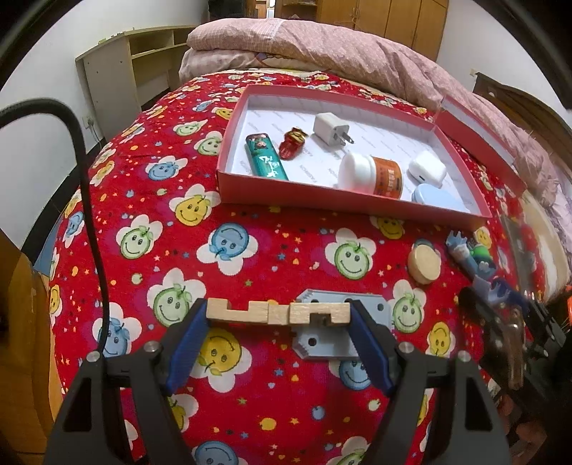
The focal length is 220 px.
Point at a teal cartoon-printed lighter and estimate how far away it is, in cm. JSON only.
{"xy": [267, 165], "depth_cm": 17.0}
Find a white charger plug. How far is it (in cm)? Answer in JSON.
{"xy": [330, 128], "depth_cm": 18.9}
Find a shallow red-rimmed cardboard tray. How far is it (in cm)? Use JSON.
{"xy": [235, 187], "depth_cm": 14.7}
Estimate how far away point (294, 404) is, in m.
0.102
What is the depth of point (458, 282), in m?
0.146
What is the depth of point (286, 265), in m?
0.144
